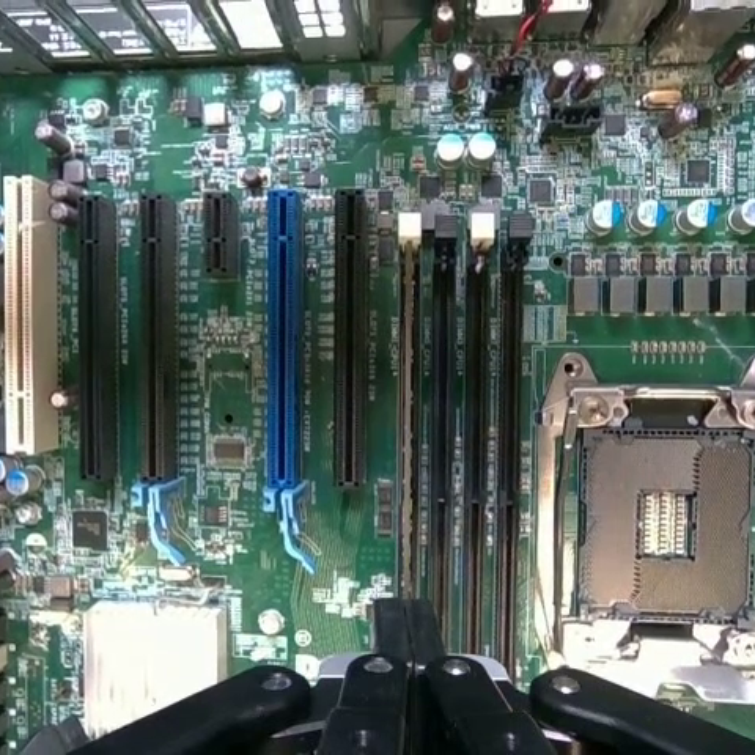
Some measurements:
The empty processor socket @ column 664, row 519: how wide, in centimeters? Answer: approximately 4.8 cm
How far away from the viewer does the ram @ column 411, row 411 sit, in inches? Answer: approximately 7.6 in
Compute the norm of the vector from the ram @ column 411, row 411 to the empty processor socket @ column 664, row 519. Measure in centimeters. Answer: approximately 8.4 cm
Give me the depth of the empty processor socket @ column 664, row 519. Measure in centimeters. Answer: approximately 18.7 cm
